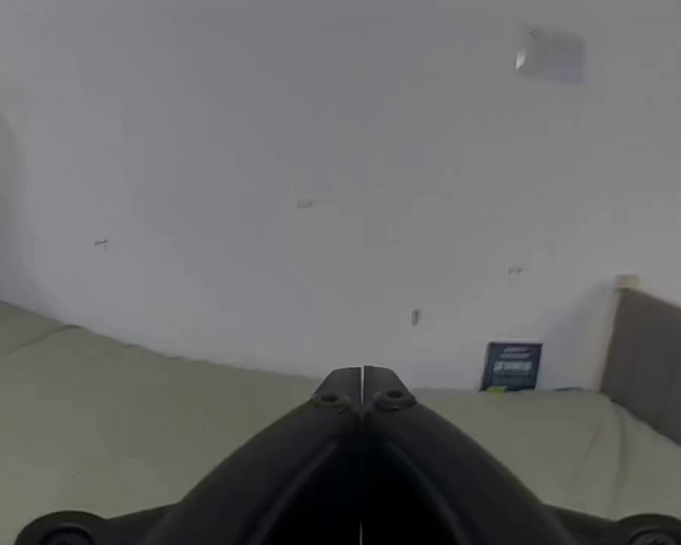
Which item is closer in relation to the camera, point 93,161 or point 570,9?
point 570,9

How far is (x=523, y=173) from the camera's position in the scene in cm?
110.2

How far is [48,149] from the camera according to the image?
4.001ft

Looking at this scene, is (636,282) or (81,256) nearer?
(636,282)

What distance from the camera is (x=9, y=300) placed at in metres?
1.33

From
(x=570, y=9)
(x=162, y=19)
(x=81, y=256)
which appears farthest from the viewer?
(x=81, y=256)

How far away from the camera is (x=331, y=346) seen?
1.23 m

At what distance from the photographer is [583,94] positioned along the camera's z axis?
104.1 cm

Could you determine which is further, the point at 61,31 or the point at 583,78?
the point at 61,31

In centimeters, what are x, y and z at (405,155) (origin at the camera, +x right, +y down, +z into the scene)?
(17.6, -31.7, 112.2)

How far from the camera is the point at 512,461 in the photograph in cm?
77.6

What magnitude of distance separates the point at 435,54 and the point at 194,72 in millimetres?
713

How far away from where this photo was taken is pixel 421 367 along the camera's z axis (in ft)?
4.02

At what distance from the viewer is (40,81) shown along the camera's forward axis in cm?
118.4

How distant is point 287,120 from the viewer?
1.13 meters

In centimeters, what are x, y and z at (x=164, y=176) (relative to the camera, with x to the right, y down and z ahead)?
(-52.9, -27.1, 119.3)

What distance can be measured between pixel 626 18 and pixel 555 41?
0.963 ft

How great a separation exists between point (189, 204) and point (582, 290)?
3.897ft

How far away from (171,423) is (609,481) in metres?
0.86

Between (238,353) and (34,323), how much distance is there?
0.67 metres

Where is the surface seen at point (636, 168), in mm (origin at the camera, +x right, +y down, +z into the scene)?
(895, -279, 1065)

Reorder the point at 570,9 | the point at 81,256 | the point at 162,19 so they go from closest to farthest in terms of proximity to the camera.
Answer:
1. the point at 570,9
2. the point at 162,19
3. the point at 81,256

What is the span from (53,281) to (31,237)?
18.1cm
